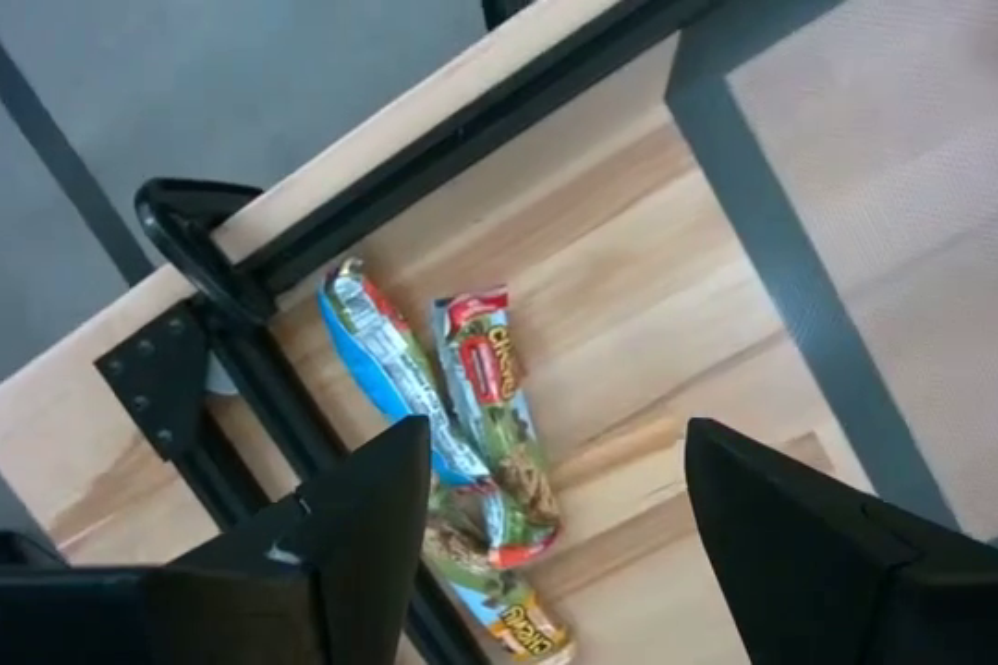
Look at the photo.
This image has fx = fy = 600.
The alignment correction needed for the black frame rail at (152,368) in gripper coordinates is 17.9 cm left and 5.5 cm down.
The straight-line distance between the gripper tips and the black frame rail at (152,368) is 24.9 cm.
